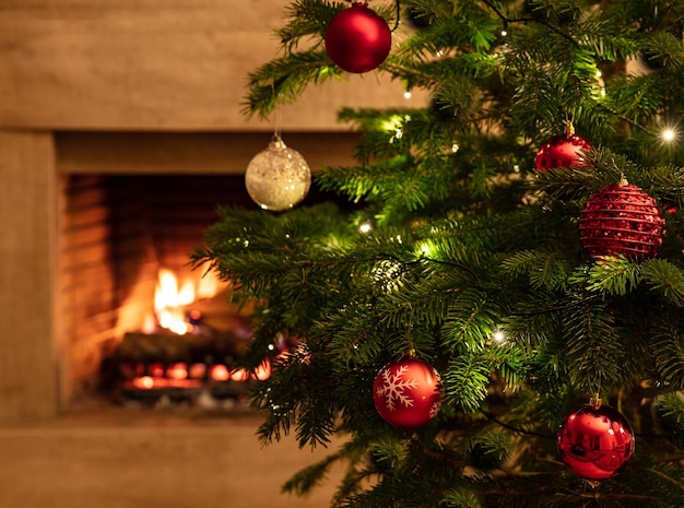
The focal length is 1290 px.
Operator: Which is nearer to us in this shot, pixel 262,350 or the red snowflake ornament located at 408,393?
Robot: Of the two, pixel 262,350 and the red snowflake ornament located at 408,393, the one nearest the camera is the red snowflake ornament located at 408,393.
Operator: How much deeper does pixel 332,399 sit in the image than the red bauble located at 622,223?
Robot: From the camera, pixel 332,399 is more distant than the red bauble located at 622,223 by 19 cm.
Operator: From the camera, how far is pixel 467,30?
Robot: Pixel 467,30 has a depth from the camera of 135 cm.
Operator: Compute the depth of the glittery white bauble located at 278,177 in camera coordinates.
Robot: In camera coordinates, the glittery white bauble located at 278,177 has a depth of 145 cm.
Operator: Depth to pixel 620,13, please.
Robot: The distance between the camera and pixel 620,13 comes out to 134 cm.
